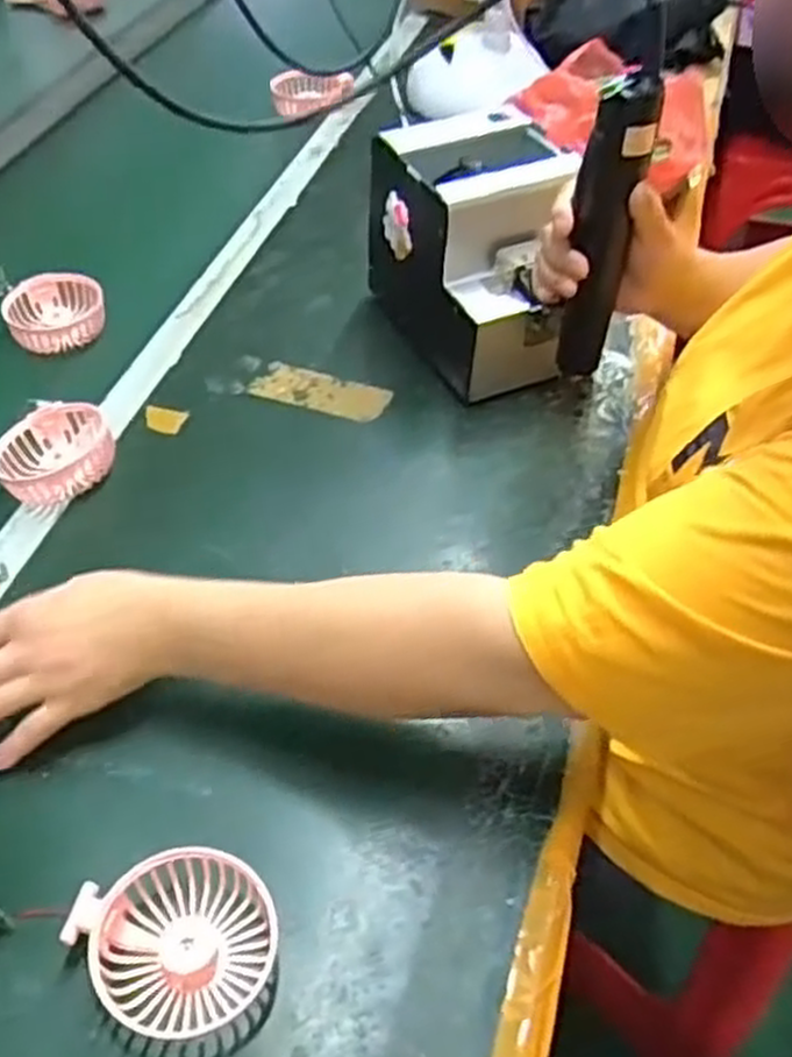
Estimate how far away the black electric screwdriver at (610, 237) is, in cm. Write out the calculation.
Opposite edges: (637, 70), (564, 376)
Real size across the view ≈ 21.4 cm
Apparent size = √((637 - 564)² + (376 - 70)²) = 315 px
Focal length ≈ 910 px
Depth = focal length · real size / apparent size = 910 · 21.4 / 315 = 61.8 cm
